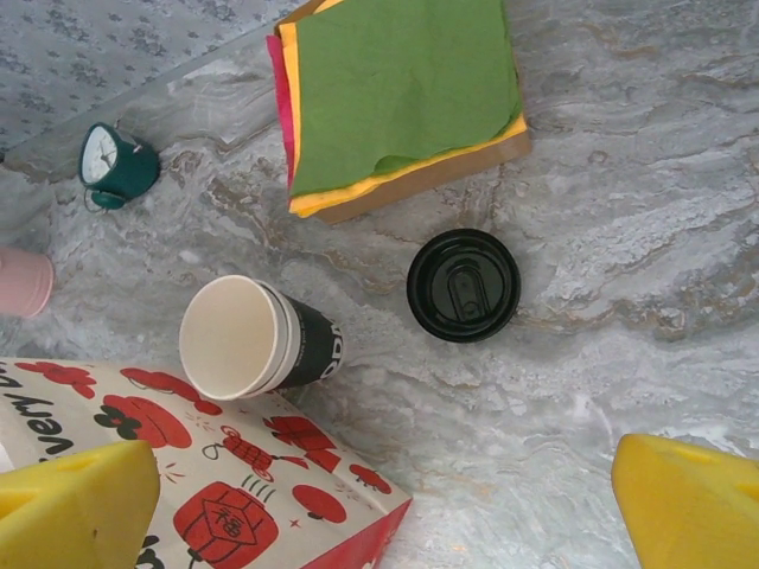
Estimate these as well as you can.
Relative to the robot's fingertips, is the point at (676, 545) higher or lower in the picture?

The point at (676, 545) is lower in the picture.

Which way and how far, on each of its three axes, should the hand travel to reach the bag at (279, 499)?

60mm left, 156mm down and 121mm forward to get there.

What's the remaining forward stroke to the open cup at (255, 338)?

The open cup at (255, 338): 211mm.

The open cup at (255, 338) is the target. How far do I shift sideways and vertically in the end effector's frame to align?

In gripper coordinates, pointing the fingers straight at the open cup at (255, 338) calls for a shift of 89mm left and 102mm down.

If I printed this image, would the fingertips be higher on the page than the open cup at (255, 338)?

No.

